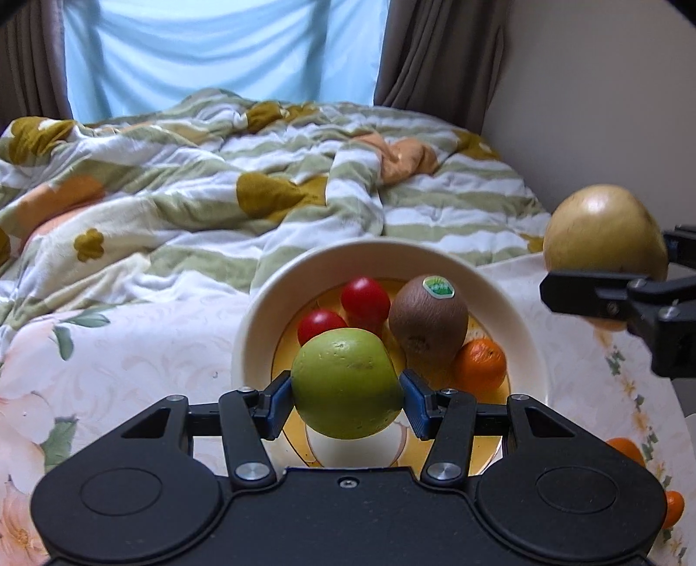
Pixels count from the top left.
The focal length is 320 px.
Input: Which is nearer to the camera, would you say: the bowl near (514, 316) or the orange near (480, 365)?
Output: The orange
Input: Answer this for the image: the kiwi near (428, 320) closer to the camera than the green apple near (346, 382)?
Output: No
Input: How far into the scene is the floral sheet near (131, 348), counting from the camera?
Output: 0.19 metres
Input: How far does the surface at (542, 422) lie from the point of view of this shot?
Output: 0.08 metres
